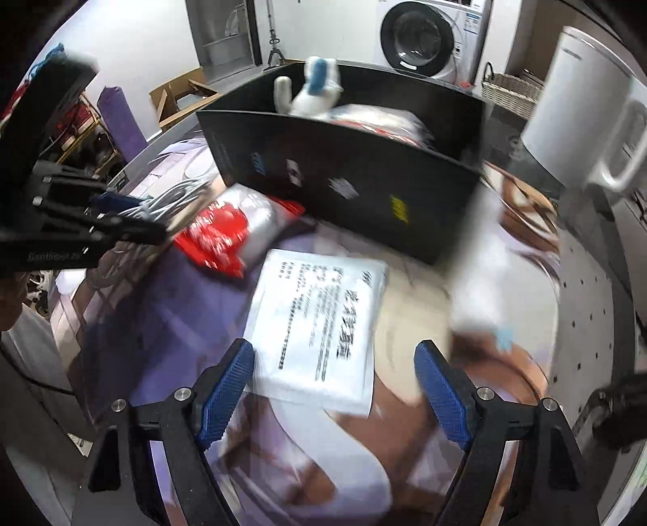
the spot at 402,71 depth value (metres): 0.350
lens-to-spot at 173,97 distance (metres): 0.762
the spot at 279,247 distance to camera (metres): 0.152
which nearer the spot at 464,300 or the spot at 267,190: spot at 464,300
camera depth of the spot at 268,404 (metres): 0.110
